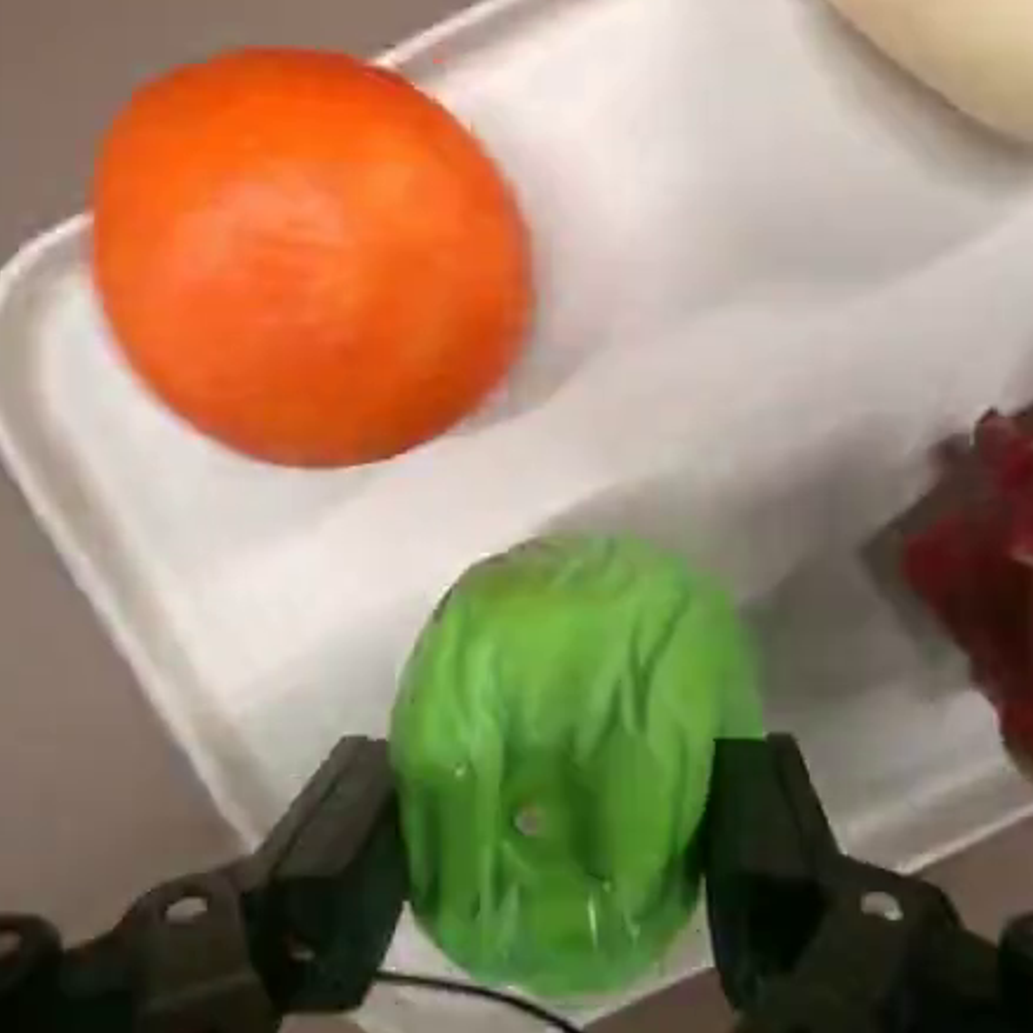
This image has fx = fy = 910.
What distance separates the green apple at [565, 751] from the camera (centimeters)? 12.0
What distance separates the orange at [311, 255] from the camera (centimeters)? 13.4
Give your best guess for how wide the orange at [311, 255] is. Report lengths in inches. 2.7
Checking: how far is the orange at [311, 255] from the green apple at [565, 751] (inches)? 3.2
